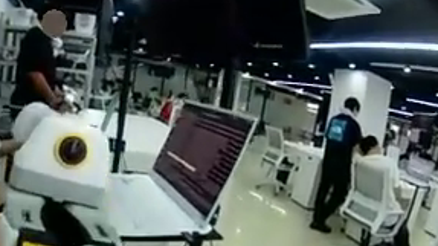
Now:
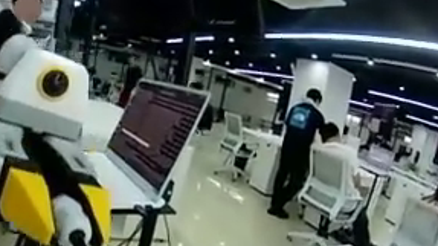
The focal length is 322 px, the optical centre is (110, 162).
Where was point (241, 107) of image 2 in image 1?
[282, 120]
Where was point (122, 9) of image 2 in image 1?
[162, 29]
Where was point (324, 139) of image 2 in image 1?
[364, 152]
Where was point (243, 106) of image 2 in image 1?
[283, 118]
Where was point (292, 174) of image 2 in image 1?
[334, 188]
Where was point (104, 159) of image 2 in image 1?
[149, 182]
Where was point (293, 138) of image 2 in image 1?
[333, 151]
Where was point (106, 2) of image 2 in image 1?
[145, 20]
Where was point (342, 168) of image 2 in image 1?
[383, 181]
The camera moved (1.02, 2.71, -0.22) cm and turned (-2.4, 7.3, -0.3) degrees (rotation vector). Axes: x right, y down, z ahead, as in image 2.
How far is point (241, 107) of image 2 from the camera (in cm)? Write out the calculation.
Match in image 1: (282, 120)
Lens distortion: too large to triangulate
Estimated depth ~ 573.3 cm
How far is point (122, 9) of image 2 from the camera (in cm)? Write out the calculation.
Match in image 1: (162, 29)
Lens distortion: too large to triangulate
Estimated depth ~ 82.8 cm
